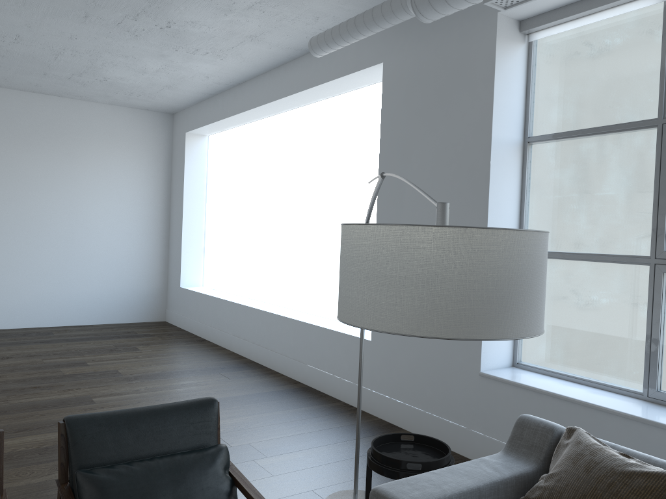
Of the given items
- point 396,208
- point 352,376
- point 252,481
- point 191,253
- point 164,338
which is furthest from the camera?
point 191,253

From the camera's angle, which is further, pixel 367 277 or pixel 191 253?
pixel 191 253

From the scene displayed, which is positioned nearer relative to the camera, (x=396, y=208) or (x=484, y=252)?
(x=484, y=252)

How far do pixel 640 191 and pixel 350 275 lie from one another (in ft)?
48.7

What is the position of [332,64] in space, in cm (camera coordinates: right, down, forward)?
(0, -170, 530)

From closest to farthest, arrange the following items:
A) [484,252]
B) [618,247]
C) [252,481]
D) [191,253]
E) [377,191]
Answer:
1. [484,252]
2. [377,191]
3. [252,481]
4. [191,253]
5. [618,247]

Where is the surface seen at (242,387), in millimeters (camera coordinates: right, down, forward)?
(-836, 1282, 5351)

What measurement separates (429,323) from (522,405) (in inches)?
110

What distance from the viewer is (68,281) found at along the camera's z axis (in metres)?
8.21

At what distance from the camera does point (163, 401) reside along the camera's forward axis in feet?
15.8

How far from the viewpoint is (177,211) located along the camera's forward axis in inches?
343

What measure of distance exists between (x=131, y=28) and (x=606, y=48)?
41.5 ft

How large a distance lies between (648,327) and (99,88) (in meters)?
6.85

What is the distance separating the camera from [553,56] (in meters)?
14.5

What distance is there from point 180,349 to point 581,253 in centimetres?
489

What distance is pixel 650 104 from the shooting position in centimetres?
1523

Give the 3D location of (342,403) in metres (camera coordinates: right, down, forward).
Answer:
(0.08, 1.33, 4.99)

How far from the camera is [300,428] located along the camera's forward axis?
14.1 ft

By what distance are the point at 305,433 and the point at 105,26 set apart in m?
3.91

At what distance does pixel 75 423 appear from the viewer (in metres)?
2.23

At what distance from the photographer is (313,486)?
3301 millimetres

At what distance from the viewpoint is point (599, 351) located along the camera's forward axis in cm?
1436

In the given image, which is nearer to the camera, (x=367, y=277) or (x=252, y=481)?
(x=367, y=277)
